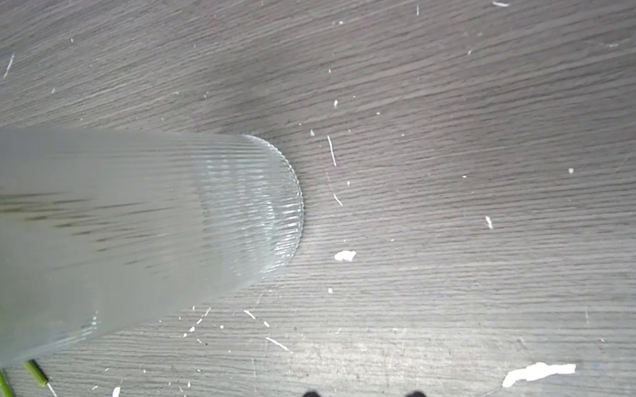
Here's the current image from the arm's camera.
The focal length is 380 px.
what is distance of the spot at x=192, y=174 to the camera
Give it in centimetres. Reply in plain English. The spot at x=192, y=174 sits 18.1 centimetres from the camera.
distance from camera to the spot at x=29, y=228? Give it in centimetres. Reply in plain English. The spot at x=29, y=228 has a depth from the camera of 12.8 centimetres.
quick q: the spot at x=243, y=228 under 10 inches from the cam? yes
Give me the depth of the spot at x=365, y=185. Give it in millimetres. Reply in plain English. The distance from the camera to the spot at x=365, y=185 is 211 millimetres.
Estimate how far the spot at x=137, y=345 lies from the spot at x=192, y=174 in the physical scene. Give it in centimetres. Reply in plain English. The 3D distance between the spot at x=192, y=174 and the spot at x=137, y=345 comes to 19.7 centimetres.
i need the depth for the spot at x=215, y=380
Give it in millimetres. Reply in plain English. The depth of the spot at x=215, y=380 is 280 millimetres.
